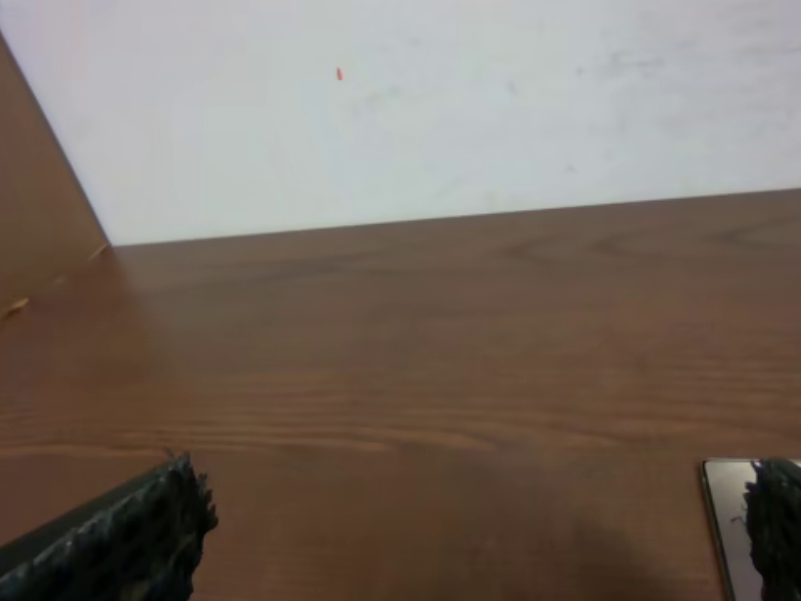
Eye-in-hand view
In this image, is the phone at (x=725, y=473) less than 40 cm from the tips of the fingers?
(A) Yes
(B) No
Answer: A
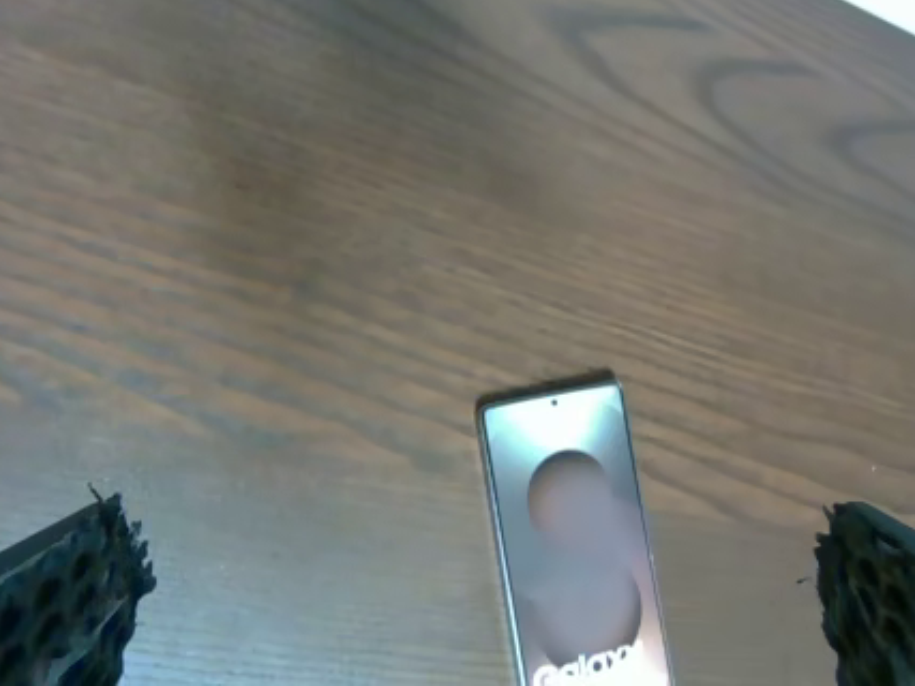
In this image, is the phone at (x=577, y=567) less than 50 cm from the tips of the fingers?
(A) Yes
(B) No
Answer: A
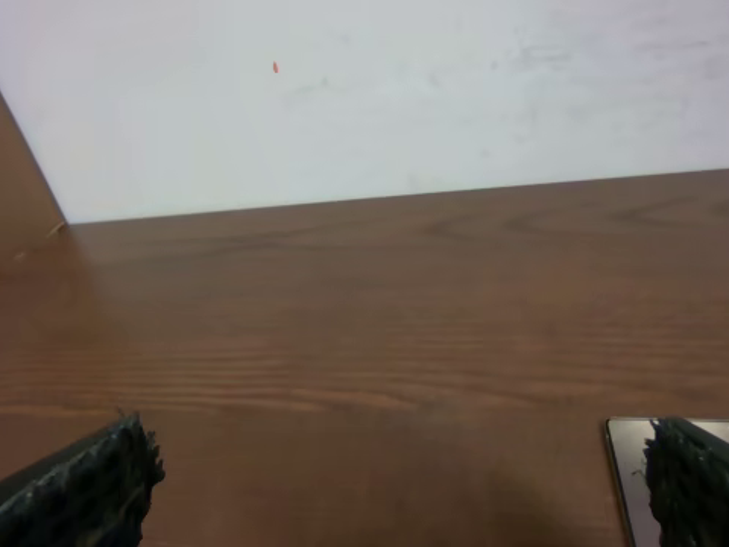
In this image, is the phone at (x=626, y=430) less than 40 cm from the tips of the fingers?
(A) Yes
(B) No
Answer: A
